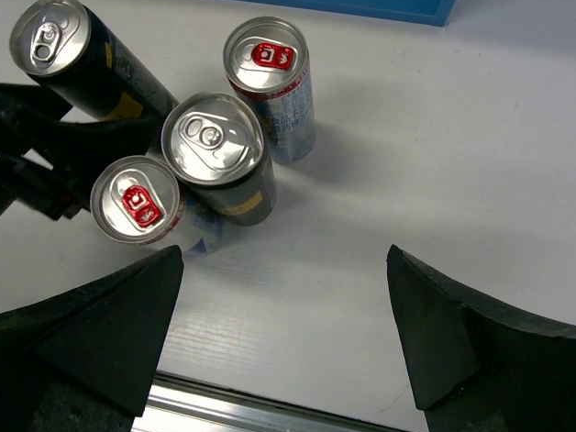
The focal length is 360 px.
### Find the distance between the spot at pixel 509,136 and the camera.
319 mm or so.

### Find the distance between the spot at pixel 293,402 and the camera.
304 mm or so.

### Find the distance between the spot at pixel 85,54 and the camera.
217 mm or so.

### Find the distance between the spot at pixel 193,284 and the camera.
330 mm or so.

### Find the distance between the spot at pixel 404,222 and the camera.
317 mm or so.

